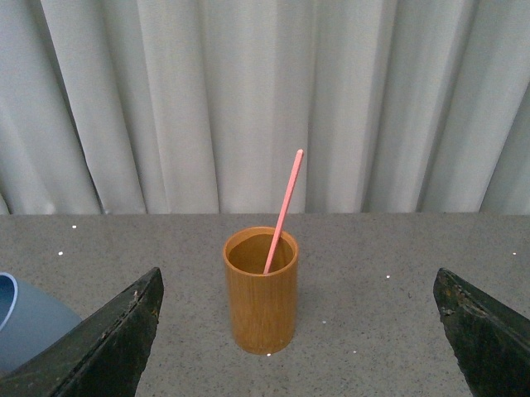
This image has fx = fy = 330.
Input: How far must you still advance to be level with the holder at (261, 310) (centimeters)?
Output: 16.5
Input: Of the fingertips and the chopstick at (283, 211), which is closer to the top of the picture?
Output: the chopstick at (283, 211)
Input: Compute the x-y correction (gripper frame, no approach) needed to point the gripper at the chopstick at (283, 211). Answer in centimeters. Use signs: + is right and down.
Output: 1.1, 12.3
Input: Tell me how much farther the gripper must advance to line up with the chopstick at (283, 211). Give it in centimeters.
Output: 23.8
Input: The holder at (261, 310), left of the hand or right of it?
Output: left
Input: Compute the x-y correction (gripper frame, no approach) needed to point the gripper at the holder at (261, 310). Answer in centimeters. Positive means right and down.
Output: -1.3, 20.0
